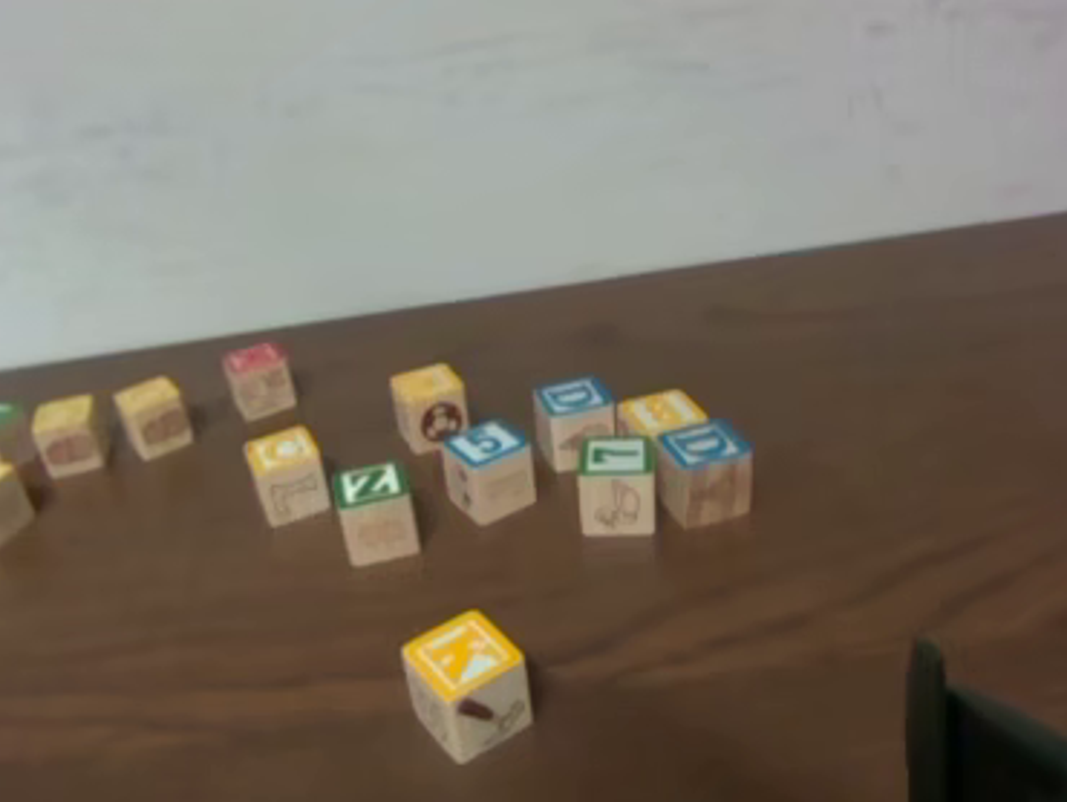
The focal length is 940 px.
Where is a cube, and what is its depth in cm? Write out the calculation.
Position in the image: (485, 451)
Edge pixels: (472, 431), (508, 516)
Apparent size = sqrt((508 - 472)^2 + (516 - 431)^2) = 92 px
Physical size: about 4.0 cm
Depth = focal length * physical size / apparent size = 940 * 4.0 / 92 = 40.9 cm
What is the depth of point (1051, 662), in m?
0.300
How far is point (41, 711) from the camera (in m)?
0.351
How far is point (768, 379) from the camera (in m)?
0.478
